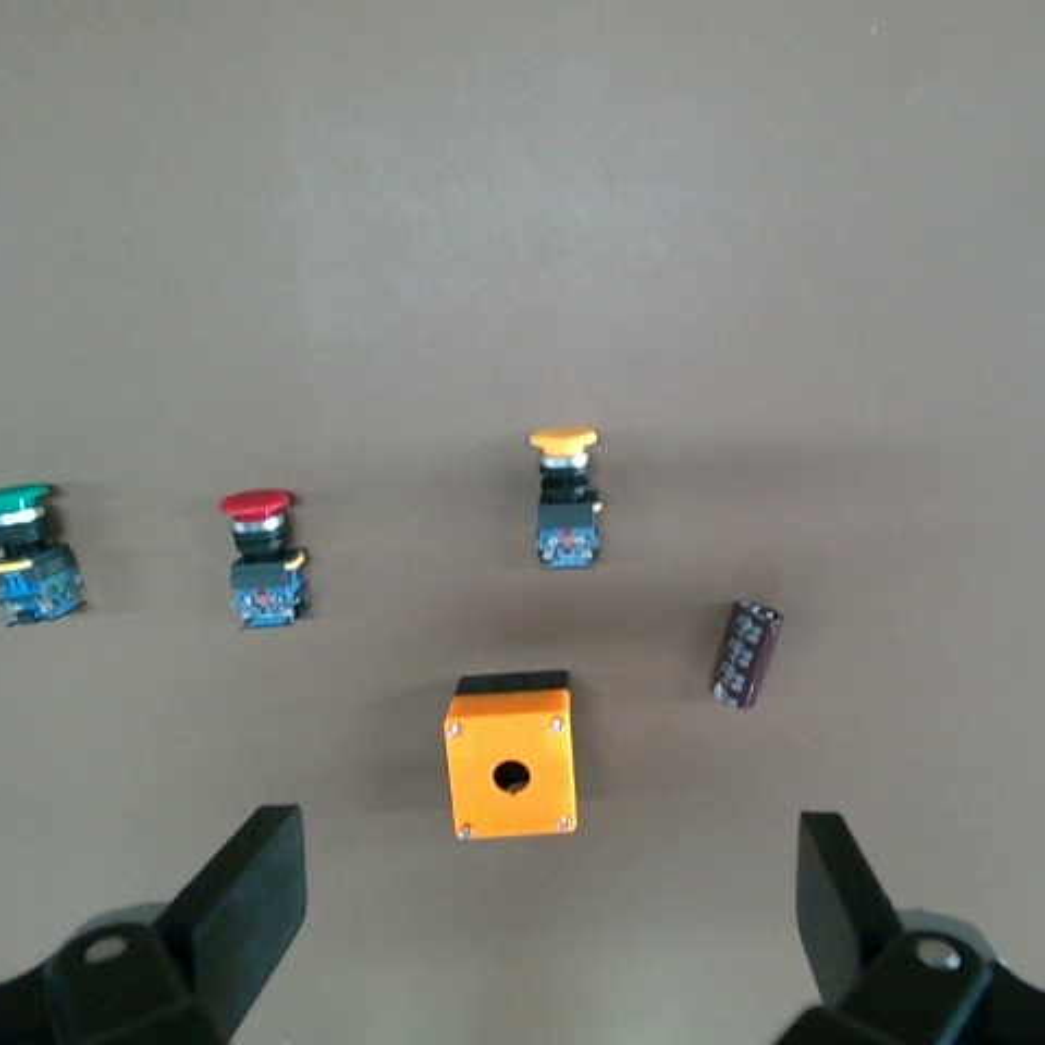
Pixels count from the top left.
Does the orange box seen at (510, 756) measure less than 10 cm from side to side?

Yes.

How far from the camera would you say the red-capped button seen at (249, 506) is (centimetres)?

Close to 47.8 cm.

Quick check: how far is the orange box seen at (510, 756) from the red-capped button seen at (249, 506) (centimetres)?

20.7 cm or so.

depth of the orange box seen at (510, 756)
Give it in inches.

It's roughly 19.2 in from the lens.

